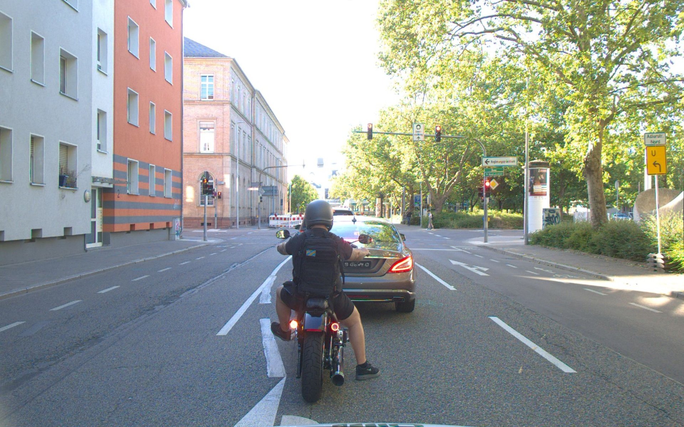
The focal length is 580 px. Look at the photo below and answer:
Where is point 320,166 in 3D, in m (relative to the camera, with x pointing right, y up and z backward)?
(-2.47, 3.77, -51.94)

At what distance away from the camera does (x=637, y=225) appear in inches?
669

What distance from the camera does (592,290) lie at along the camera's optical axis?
1181 cm

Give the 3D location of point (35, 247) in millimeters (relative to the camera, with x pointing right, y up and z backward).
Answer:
(-8894, -1009, -16391)

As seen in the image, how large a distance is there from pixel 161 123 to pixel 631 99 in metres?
20.4

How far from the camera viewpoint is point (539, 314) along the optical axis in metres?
8.84

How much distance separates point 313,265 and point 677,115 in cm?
2372

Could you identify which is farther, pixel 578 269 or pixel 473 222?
pixel 473 222

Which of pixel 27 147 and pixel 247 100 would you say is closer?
pixel 27 147

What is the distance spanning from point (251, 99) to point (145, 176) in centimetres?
3650

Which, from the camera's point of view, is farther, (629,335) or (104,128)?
(104,128)

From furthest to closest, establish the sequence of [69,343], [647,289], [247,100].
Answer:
[247,100] > [647,289] > [69,343]

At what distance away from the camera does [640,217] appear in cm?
1799

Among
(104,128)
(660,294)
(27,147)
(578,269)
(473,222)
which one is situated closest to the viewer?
(660,294)

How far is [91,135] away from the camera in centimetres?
1963

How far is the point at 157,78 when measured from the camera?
2695cm

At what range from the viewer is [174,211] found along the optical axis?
2981 centimetres

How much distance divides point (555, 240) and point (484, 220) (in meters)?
28.8

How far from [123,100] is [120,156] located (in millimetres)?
2139

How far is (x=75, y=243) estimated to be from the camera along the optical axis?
18894 millimetres

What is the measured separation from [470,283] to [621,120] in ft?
53.9

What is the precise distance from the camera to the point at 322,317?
474 centimetres

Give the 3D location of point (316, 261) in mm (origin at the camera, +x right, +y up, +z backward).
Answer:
(-256, -408, -4791)
